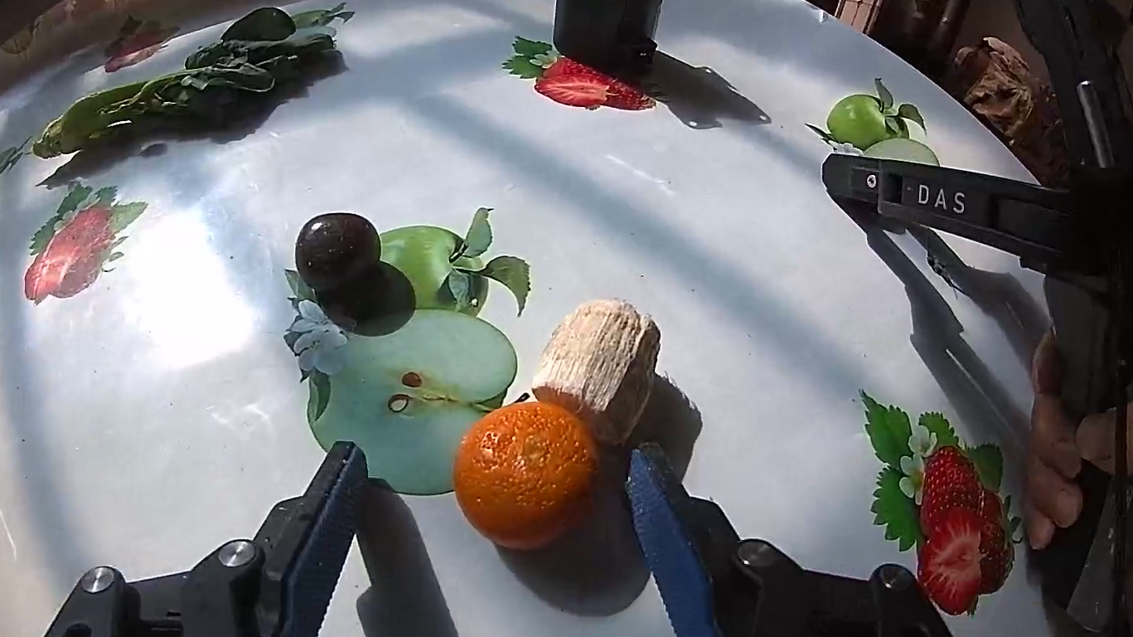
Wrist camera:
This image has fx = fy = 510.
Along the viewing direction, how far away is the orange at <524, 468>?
Approx. 9.8 centimetres.

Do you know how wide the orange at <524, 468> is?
Approx. 2.8 centimetres.

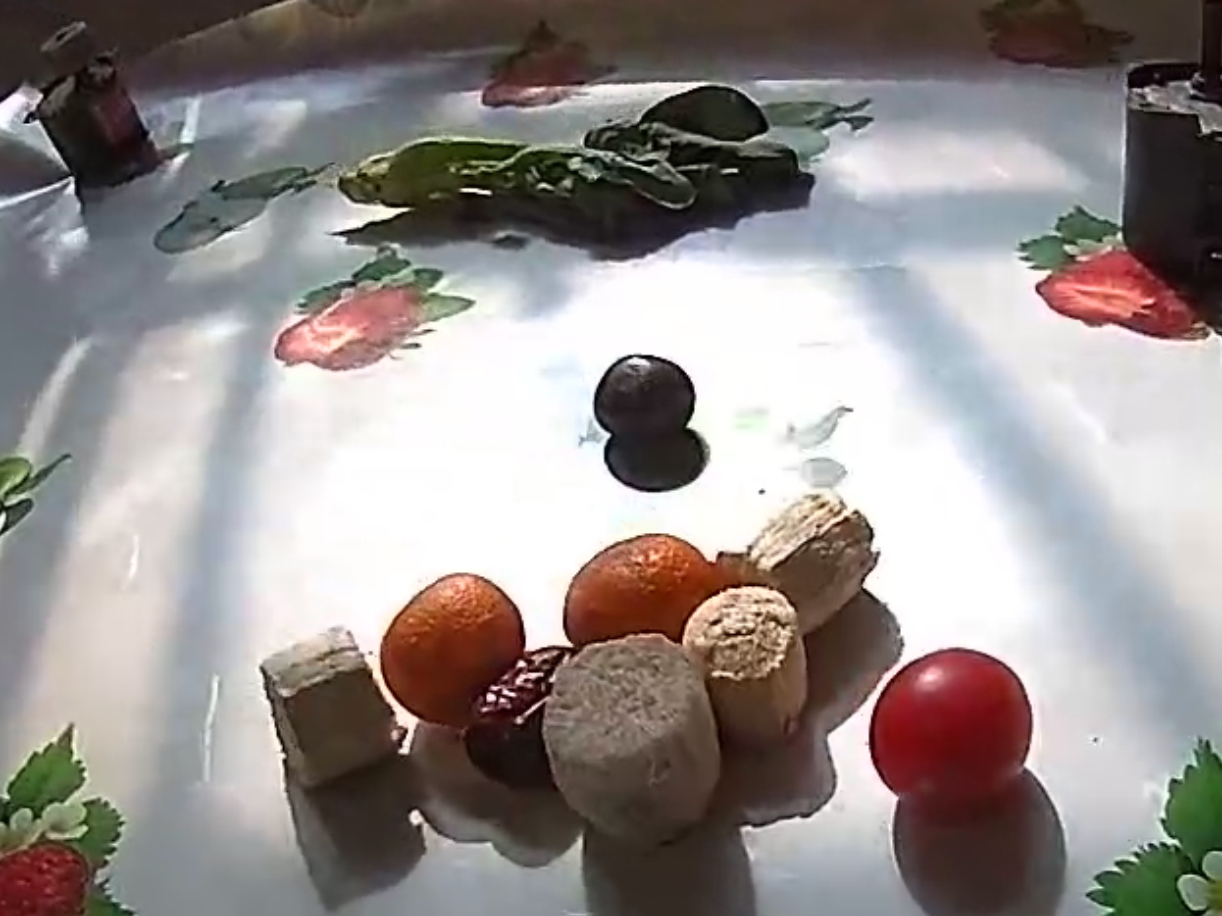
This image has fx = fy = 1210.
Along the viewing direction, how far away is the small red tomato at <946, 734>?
Approx. 20.8 centimetres.

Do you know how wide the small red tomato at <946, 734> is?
Approx. 2.9 centimetres.

